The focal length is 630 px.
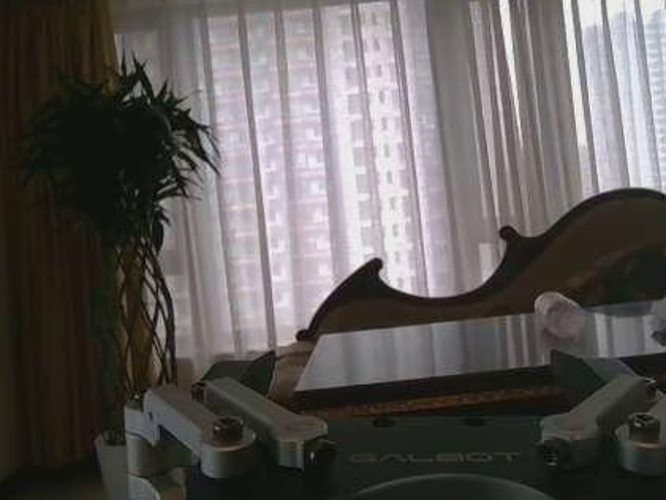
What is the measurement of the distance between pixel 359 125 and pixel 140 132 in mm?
1172

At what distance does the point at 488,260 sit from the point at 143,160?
1.686 metres

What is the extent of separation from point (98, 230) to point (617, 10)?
268.1 centimetres

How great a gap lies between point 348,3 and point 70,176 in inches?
62.58

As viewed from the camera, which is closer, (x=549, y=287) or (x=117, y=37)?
(x=549, y=287)

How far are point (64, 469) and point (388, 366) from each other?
264.6 cm

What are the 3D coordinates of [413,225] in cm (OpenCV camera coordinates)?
(40.4, -12.4, 309.0)

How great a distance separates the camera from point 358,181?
10.144 feet

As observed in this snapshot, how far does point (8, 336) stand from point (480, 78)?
8.431 ft

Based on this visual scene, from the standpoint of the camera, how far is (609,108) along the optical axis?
305.4 cm

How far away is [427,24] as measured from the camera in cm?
306.0

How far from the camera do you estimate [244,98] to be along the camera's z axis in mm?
3104

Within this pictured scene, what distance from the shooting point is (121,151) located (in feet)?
7.640

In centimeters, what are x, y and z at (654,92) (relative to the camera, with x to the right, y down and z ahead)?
(164.9, -80.9, 304.1)

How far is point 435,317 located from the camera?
240.1cm

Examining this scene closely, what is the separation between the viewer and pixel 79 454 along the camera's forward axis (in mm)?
3013

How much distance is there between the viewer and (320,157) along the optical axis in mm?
3095

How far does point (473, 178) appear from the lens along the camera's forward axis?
10.094ft

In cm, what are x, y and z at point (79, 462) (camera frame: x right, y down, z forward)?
(-119.8, 101.0, 310.6)
